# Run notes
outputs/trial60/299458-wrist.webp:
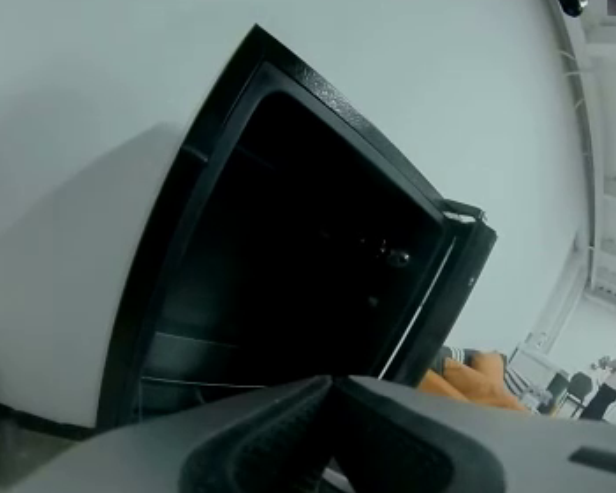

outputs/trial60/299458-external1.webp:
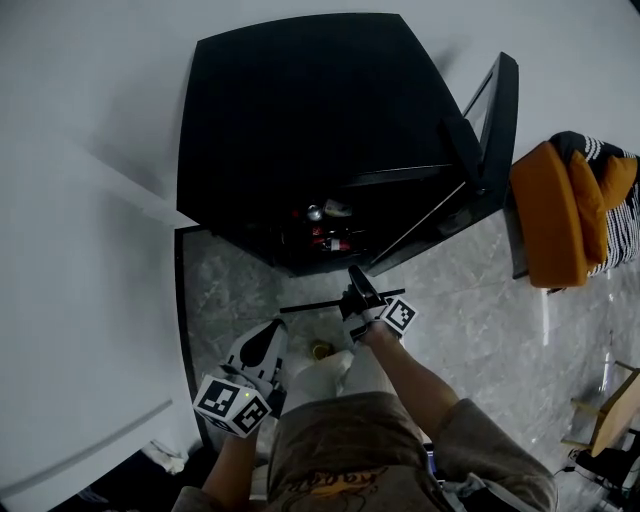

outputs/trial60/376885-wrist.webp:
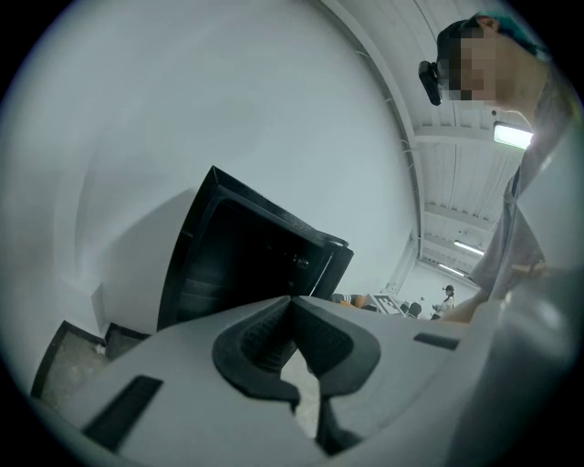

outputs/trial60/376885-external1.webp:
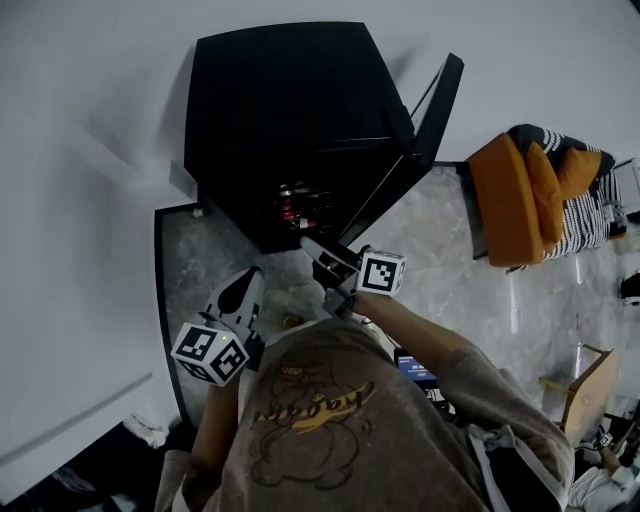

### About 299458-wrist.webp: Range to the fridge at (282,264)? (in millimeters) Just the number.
574

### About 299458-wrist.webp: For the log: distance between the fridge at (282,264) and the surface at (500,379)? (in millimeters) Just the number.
1724

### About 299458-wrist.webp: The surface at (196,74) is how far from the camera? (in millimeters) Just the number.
480

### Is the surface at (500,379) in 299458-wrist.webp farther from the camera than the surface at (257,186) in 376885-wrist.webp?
yes

